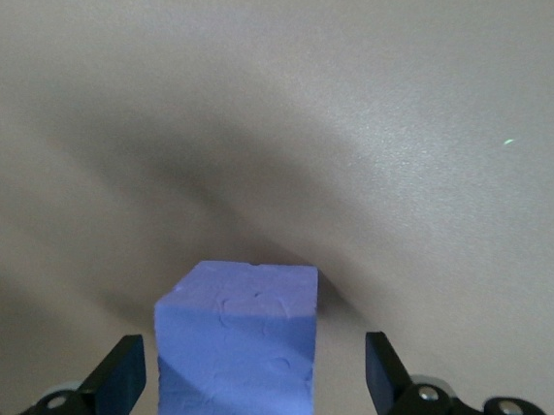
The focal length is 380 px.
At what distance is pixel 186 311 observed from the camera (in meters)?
0.13

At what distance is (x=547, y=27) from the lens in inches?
6.21

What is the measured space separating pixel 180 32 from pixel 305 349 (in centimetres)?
14.9

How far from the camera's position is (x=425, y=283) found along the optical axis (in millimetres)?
180

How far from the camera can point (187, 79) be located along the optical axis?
177mm

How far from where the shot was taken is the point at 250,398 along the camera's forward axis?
13.2cm

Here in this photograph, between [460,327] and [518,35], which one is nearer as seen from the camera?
[518,35]

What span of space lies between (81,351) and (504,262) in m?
0.22

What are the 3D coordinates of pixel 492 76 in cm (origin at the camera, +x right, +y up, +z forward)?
(9.5, 5.8, 16.3)

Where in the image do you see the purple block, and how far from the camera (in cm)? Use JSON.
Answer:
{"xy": [239, 346], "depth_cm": 13.0}

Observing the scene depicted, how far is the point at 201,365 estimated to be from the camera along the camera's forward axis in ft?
0.43

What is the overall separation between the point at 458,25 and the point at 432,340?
0.485ft

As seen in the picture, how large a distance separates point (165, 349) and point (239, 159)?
90 mm

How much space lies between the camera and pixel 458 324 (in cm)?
18.2

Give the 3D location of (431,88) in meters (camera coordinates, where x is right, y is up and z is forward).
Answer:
(0.069, 0.054, 0.166)

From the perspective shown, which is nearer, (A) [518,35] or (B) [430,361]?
(A) [518,35]

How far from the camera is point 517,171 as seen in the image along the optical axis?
168mm

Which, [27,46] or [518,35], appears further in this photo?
[27,46]
